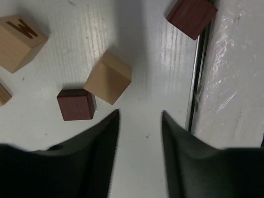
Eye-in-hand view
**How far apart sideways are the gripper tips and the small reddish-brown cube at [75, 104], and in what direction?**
6.4 cm left

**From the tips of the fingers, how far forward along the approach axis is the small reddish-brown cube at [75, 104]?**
around 2.2 cm

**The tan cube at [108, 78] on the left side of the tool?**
yes

